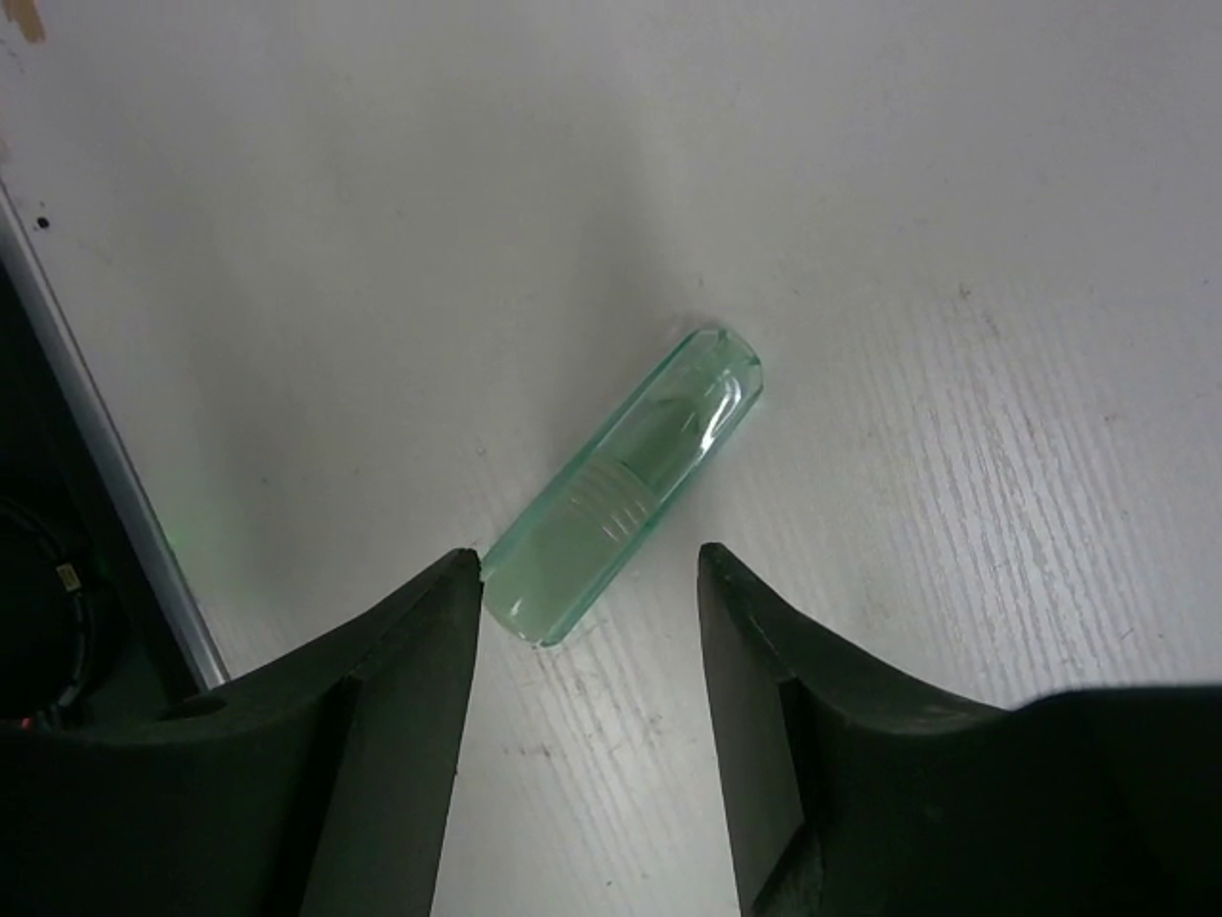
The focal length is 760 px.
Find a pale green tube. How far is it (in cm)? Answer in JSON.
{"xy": [592, 516], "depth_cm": 16.8}
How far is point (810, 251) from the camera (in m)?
0.161
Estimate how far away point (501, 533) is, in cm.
18.7
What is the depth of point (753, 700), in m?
0.087
